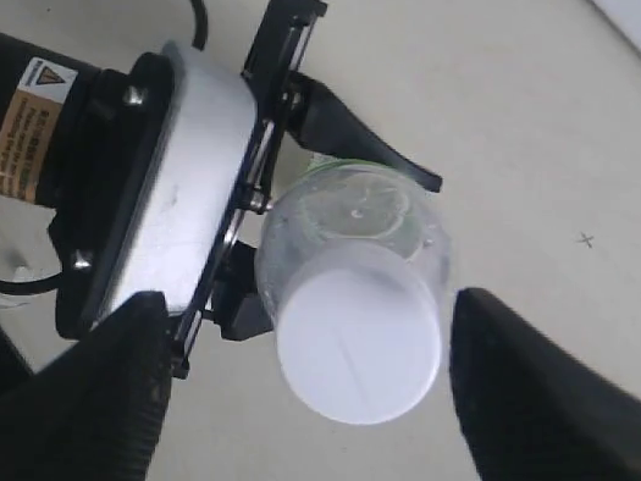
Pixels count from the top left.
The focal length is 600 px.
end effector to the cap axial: 1.5 centimeters
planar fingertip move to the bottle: 1.0 centimeters to the right, 0.3 centimeters up
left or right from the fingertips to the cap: right
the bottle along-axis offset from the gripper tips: 2.7 centimeters
